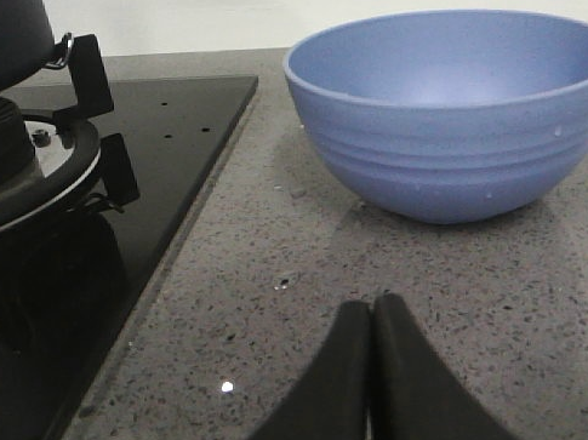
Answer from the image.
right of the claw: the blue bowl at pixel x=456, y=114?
yes
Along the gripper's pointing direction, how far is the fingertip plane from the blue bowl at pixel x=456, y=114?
approximately 9.8 centimetres
